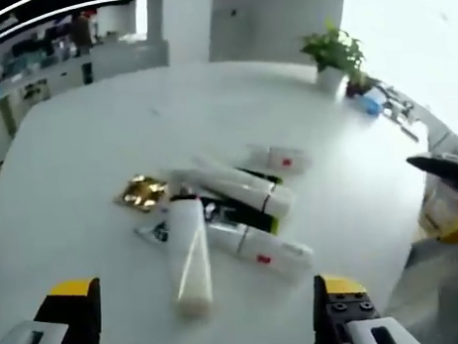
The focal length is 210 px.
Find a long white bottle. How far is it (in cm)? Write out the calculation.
Position in the image: (186, 247)
Endpoints: (168, 258), (208, 253)
Size in pixels = sqrt((208 - 168)^2 + (258 - 253)^2) = 40 px
Real size: about 3.8 cm
Depth = focal length * real size / size in pixels = 210 * 3.8 / 40 = 19.9 cm
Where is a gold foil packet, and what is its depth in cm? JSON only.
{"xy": [144, 190], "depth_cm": 30.1}
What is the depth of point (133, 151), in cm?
37.9
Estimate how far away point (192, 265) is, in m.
0.182
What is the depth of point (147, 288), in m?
0.200
